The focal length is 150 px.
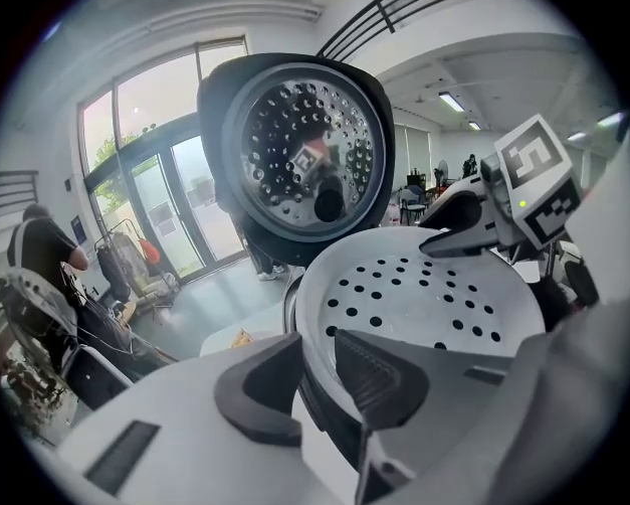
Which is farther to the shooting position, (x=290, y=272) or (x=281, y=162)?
(x=290, y=272)

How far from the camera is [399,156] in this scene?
133.71 inches

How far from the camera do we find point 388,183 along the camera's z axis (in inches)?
8.94

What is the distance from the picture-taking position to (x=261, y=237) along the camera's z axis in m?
0.161

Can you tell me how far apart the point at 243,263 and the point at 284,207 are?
273.3 cm

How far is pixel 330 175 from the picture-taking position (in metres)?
0.181

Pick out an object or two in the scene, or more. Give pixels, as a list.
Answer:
- white perforated steamer tray (434, 296)

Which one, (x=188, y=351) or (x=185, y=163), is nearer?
(x=188, y=351)

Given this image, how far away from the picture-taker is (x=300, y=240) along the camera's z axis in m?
0.188

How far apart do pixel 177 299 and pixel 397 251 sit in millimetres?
3182

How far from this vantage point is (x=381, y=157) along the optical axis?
7.96 inches

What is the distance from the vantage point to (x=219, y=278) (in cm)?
234.2

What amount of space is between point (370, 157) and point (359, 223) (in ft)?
0.337

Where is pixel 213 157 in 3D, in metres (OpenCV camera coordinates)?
(-0.091, -0.086, 0.109)

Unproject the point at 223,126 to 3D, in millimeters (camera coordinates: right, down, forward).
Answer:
(-81, -113, 100)

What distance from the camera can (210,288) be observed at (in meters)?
2.124

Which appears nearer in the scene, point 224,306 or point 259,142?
point 259,142

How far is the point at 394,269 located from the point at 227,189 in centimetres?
21.4
